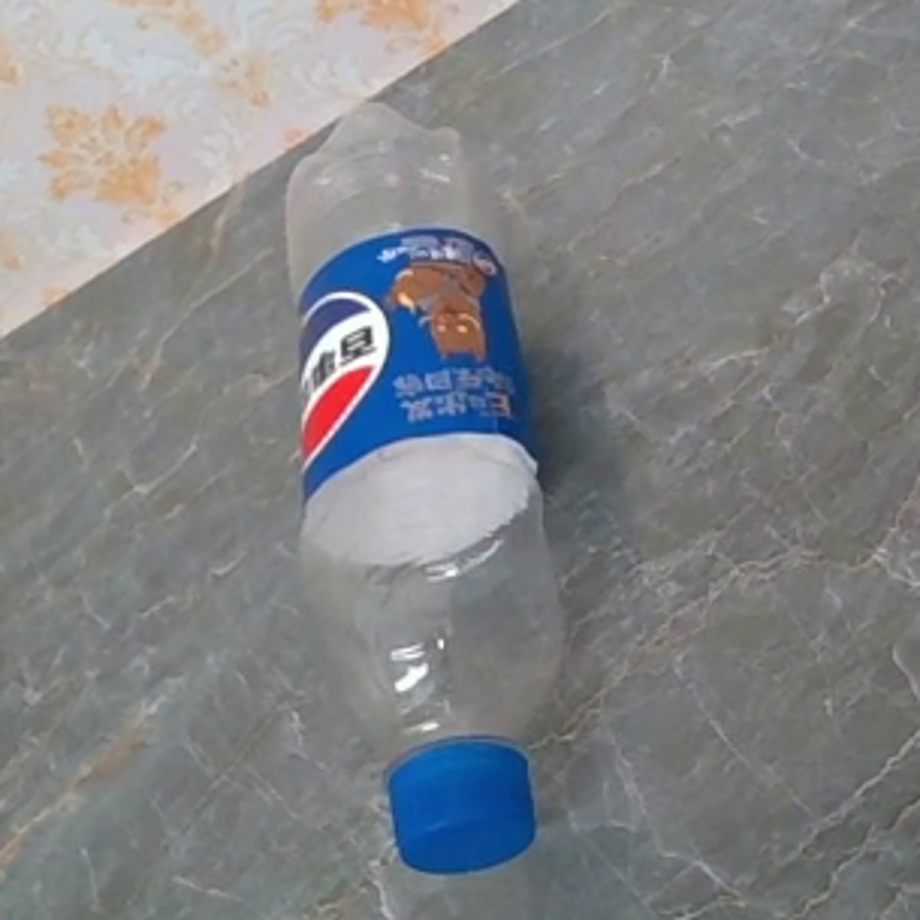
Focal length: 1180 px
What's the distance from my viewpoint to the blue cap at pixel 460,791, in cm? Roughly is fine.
24cm from the camera.
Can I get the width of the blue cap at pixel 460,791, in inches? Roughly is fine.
I'd estimate 1in.
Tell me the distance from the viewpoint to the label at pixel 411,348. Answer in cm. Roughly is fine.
It's 30cm away.
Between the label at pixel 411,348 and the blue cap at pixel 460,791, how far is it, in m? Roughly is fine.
Best guess: 0.11m.
